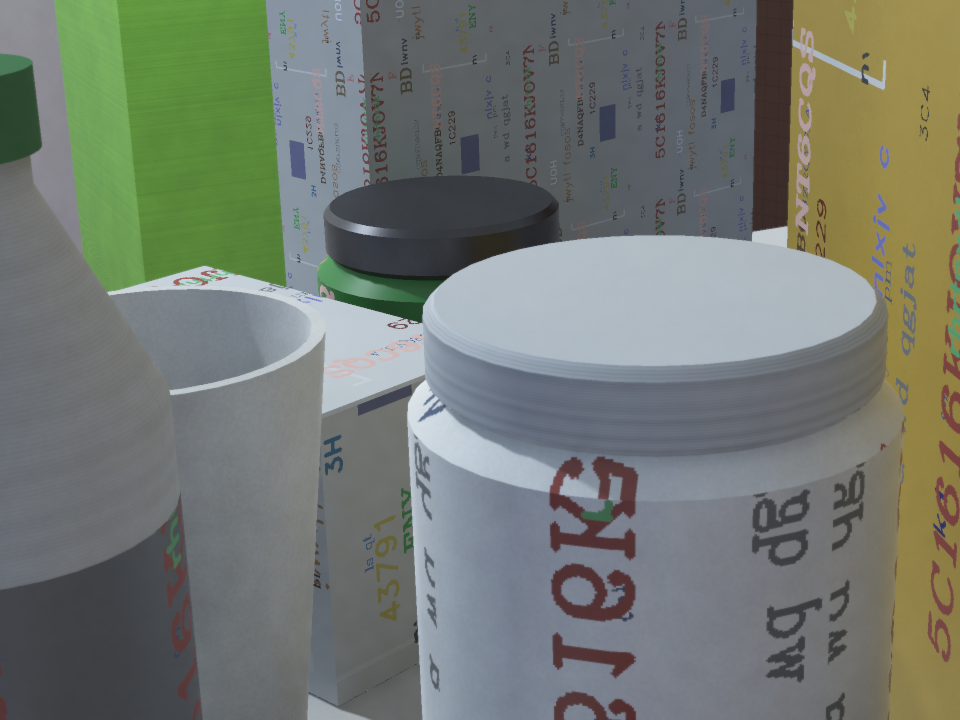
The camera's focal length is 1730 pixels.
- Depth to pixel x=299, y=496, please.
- 372 mm
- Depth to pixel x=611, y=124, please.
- 649 mm
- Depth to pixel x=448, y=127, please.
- 595 mm
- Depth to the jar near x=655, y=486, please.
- 265 mm
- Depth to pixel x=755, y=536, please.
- 267 mm
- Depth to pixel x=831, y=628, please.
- 280 mm
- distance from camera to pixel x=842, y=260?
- 417 mm
